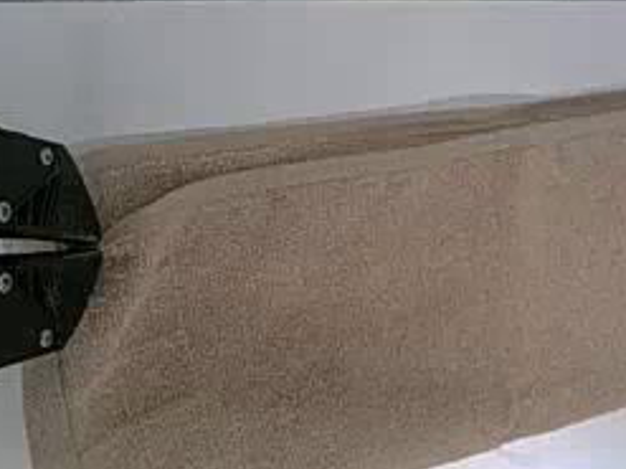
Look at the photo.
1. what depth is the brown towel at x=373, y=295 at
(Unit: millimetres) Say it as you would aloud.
Two hundred fifty millimetres.
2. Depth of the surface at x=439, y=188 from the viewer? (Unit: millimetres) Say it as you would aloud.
Two hundred fifty-six millimetres.
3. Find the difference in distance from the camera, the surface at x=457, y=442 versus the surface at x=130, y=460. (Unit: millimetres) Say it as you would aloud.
Fifty-five millimetres.
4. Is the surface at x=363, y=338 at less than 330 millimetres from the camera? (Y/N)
Y.
